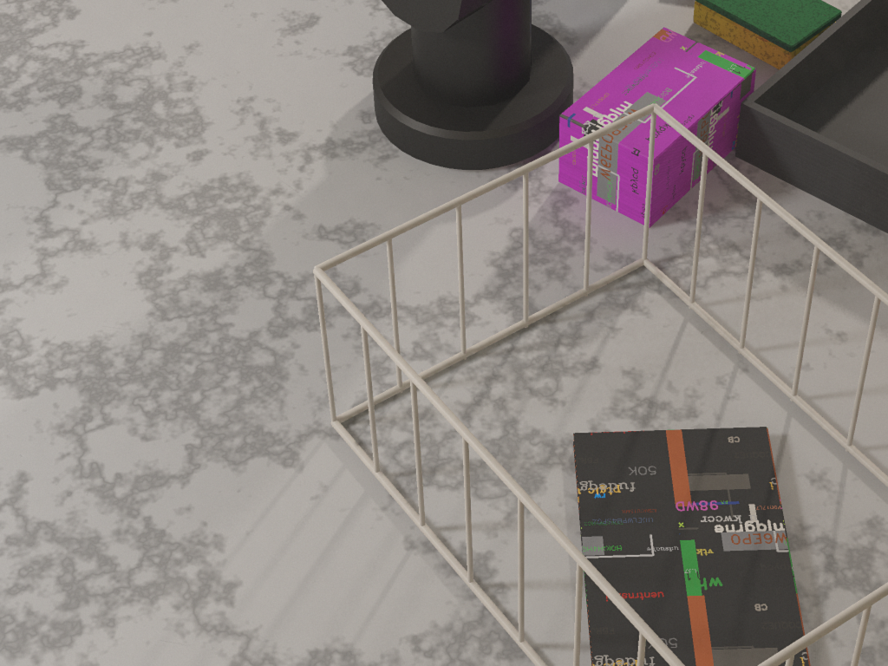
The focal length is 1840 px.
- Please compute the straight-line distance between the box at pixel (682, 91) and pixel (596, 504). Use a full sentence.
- From the box at pixel (682, 91) to pixel (596, 504) it is 0.32m.
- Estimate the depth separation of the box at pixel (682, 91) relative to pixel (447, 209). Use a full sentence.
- The box at pixel (682, 91) is farther from the camera than pixel (447, 209) by 0.18m.
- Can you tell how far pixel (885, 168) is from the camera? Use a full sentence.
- Pixel (885, 168) appears at a camera distance of 1.20m.
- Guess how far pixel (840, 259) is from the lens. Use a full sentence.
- Pixel (840, 259) appears at a camera distance of 1.02m.
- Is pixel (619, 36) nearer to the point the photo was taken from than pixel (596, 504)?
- No.
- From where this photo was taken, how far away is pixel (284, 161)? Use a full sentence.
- From the look of it, pixel (284, 161) is 1.30m from the camera.
